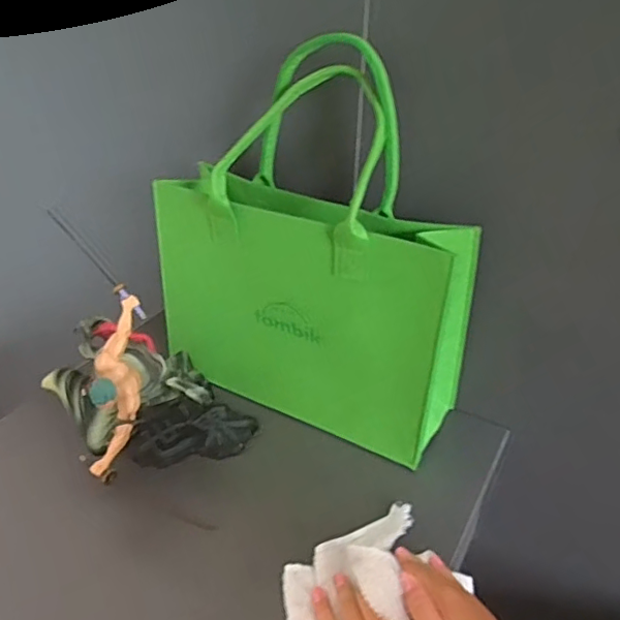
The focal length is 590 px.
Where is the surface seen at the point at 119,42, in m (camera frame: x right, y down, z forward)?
(-0.423, -0.593, 1.312)

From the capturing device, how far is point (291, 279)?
63.1 cm

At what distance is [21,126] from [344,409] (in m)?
1.180

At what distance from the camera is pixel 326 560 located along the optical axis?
0.528m

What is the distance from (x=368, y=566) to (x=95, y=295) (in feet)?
4.582

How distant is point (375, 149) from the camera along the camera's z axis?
1.777 feet

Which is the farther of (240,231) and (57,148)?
(57,148)

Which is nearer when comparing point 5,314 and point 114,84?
point 114,84

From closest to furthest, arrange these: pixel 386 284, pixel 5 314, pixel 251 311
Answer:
pixel 386 284 → pixel 251 311 → pixel 5 314

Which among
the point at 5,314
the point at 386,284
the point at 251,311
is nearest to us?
the point at 386,284

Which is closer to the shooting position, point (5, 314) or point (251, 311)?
point (251, 311)

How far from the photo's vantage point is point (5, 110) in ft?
4.525

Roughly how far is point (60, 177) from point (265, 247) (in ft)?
3.598

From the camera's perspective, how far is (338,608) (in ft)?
1.595

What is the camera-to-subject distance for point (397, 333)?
58.8 centimetres

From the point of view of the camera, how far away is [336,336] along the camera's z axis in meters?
0.636

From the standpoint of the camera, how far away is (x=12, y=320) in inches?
64.28

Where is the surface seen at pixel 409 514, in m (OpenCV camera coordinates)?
(0.098, 0.201, 0.583)

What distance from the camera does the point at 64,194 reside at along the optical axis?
5.022 ft

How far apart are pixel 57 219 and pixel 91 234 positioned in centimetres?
9.2

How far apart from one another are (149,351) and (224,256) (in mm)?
131

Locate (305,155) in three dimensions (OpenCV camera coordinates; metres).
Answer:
(-0.006, -0.186, 0.713)

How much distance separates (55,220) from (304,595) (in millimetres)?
1334
